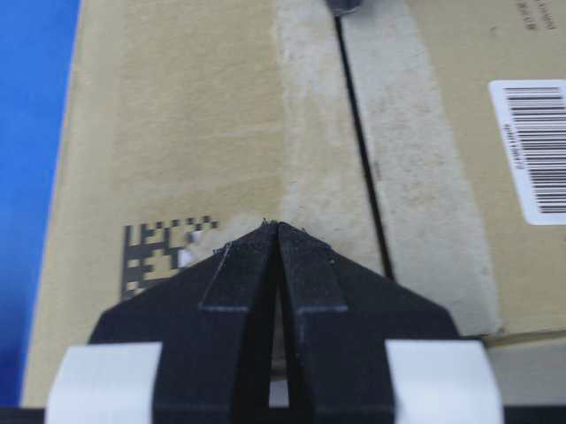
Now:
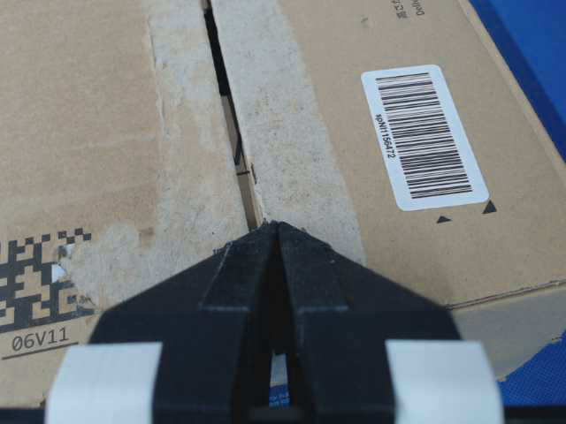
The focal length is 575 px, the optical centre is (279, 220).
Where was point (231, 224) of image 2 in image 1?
[356, 222]
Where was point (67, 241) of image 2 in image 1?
[195, 228]
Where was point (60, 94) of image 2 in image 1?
[189, 83]
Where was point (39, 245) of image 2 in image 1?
[168, 229]
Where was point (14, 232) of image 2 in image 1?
[144, 216]
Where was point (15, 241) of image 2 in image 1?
[145, 224]
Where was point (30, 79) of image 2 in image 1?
[161, 68]
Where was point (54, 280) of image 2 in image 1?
[182, 265]
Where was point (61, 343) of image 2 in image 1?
hidden
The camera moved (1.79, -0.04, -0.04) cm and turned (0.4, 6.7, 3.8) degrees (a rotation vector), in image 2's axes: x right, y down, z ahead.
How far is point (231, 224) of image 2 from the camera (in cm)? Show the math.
Match in image 1: (356, 222)
Lens distortion: small
Without the rotation = (356, 222) rotated by (-0.4, -6.7, -3.8) degrees = (288, 223)
Shift in x = 288 - 231 = 57 px
Pixels from centre = 288 - 279 = 9 px
Depth = (focal length · move right - pixels from centre · move ahead) / shift = (575 · 1.79 - 9 · (-0.04)) / 57 = (1029.25 - (-0.36)) / 57 = 1029.61 / 57 = 18.1 cm
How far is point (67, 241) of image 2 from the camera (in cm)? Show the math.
Match in image 1: (195, 228)
Lens distortion: small
Without the rotation = (195, 228) rotated by (-0.4, -6.7, -3.8) degrees = (126, 240)
Shift in x = 126 - 67 = 59 px
Pixels from centre = 126 - 279 = -153 px
Depth = (focal length · move right - pixels from centre · move ahead) / shift = (575 · 1.79 - (-153) · (-0.04)) / 59 = (1029.25 - 6.12) / 59 = 1023.13 / 59 = 17.3 cm
